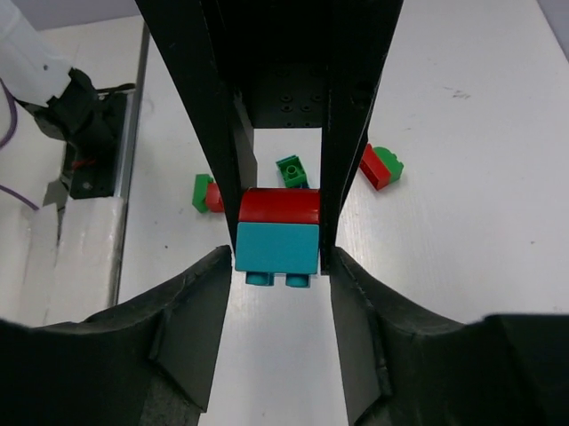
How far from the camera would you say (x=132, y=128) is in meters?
0.58

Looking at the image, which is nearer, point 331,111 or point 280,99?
point 331,111

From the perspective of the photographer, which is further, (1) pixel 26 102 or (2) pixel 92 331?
(1) pixel 26 102

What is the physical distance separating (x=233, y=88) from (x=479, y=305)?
409 millimetres

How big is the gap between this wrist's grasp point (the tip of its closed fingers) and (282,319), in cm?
31.3

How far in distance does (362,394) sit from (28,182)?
686 millimetres

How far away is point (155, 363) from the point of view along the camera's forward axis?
0.228 feet

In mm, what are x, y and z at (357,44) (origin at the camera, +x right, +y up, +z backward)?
(21, 53, -111)

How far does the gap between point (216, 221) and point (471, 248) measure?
346mm

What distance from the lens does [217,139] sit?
13.5cm

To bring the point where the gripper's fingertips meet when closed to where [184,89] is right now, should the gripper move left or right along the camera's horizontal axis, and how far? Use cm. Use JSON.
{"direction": "left", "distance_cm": 3.3}

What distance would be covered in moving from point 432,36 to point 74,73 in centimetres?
55.4

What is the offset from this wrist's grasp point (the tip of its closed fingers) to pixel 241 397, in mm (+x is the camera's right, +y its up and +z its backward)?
(-54, -202, -261)

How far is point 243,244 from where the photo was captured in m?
0.14

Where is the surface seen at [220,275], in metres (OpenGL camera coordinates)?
(-0.026, -0.024, -0.129)

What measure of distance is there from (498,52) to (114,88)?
0.65 metres

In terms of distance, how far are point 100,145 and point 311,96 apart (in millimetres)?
491

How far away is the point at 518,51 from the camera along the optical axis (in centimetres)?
55.6

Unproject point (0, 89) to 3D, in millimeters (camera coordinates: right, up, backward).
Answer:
(-554, 233, -658)

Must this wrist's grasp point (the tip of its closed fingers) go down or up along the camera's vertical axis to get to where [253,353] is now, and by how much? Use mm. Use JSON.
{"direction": "down", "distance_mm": 157}

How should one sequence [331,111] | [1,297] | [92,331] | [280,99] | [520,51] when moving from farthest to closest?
1. [520,51]
2. [1,297]
3. [280,99]
4. [331,111]
5. [92,331]

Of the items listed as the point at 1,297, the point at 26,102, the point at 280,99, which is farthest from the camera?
the point at 1,297

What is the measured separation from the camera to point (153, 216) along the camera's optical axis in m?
0.52

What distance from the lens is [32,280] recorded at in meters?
0.51

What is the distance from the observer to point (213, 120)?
0.430 feet

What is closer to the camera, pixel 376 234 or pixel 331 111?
pixel 331 111

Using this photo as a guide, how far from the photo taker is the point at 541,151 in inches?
19.11
